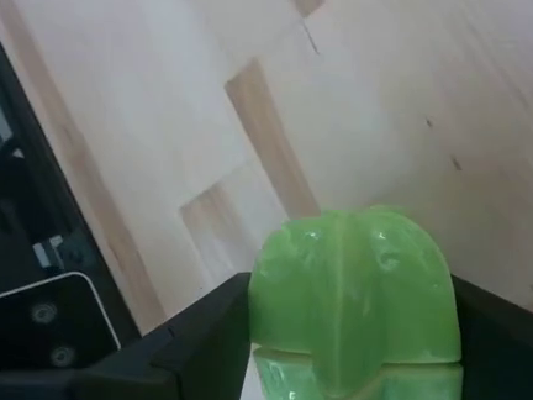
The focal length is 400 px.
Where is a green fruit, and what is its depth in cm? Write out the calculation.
Location: (353, 300)
Edge pixels: (251, 322), (458, 322)
Apparent size = 458 - 251 = 207 px
Real size ≈ 4.4 cm
Distance = focal length * real size / apparent size = 400 * 4.4 / 207 = 8.5 cm
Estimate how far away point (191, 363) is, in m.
0.06
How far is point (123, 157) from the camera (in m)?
0.16
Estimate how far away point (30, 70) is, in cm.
18.1
